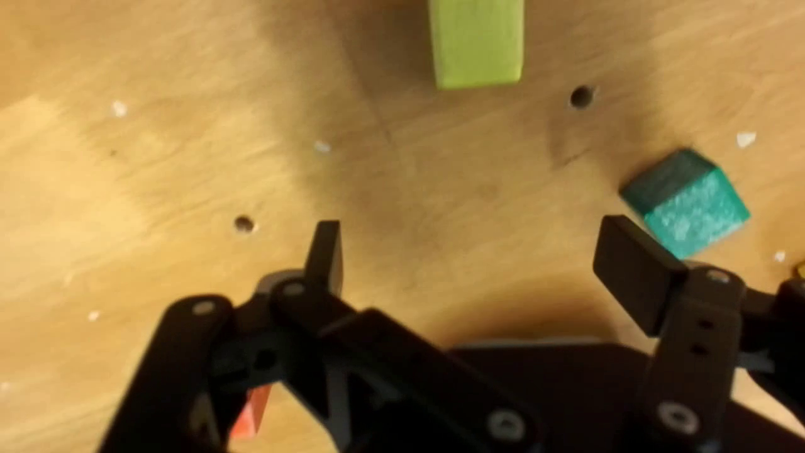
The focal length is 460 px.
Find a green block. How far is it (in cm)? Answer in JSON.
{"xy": [692, 202], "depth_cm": 17.5}
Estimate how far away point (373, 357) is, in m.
0.082
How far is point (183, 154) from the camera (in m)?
0.193
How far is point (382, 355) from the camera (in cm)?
8.3
